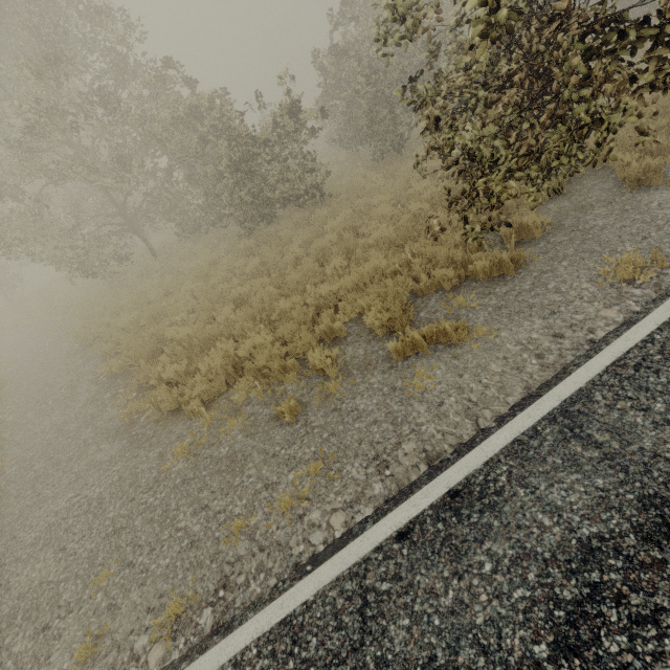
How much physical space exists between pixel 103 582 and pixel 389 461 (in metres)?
3.61

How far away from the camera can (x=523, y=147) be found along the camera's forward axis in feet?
12.8

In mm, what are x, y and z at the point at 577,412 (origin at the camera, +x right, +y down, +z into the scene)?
(2258, 727, 3121)

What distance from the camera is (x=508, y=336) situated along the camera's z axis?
4402 mm

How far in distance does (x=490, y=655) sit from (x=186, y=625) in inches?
105

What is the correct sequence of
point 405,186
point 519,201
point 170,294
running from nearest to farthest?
1. point 519,201
2. point 405,186
3. point 170,294

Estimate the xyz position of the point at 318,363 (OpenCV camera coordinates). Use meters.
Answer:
(-0.24, 0.42, 4.94)

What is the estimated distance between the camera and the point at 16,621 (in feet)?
12.9

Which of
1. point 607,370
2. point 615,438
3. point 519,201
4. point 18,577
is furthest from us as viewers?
point 519,201

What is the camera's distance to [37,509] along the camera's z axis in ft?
18.4

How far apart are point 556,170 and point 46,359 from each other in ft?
52.9

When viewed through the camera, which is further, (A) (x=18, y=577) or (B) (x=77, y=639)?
(A) (x=18, y=577)

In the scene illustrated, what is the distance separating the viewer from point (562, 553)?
237cm

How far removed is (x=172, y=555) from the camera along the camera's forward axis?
381 centimetres

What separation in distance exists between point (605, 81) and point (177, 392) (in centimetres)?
757

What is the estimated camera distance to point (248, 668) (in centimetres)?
258

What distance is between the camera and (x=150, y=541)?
13.3 ft

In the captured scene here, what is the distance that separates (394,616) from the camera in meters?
2.47

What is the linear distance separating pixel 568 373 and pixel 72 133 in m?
14.7

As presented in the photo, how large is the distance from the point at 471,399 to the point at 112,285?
56.5ft

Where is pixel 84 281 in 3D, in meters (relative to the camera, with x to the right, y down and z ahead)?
(-15.73, -3.38, 21.02)

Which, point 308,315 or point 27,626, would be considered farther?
point 308,315

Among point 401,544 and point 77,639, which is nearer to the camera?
point 401,544
